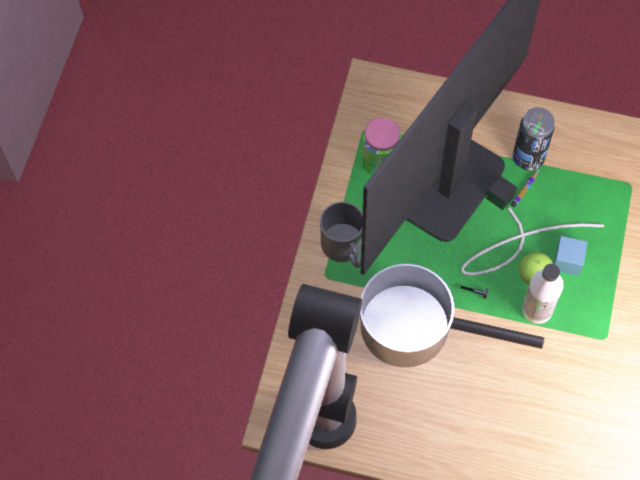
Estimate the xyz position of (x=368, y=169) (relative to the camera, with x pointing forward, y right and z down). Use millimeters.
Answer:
(2559, 95, -138)

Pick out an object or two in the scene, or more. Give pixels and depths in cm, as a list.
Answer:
- jar [378, 142]: 247.0 cm
- monitor [440, 143]: 234.1 cm

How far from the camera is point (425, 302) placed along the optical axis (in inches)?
96.80

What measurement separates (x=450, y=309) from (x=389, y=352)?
0.140 metres

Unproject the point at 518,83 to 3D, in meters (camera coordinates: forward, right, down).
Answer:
(3.616, 0.550, -0.434)

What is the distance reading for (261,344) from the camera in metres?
3.307

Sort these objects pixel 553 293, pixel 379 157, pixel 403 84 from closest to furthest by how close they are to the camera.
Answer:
pixel 553 293, pixel 379 157, pixel 403 84

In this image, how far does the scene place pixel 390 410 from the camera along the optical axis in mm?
2376

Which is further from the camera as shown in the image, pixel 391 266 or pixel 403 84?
pixel 403 84

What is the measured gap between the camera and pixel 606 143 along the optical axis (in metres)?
2.600

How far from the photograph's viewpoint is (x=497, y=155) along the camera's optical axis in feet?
8.466

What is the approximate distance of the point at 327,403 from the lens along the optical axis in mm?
2176

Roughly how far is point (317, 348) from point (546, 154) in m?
0.857

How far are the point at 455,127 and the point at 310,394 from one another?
2.134 feet

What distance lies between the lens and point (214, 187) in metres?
3.494

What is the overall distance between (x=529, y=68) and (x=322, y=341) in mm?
1940

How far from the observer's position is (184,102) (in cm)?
360.5

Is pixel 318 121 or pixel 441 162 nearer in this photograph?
pixel 441 162
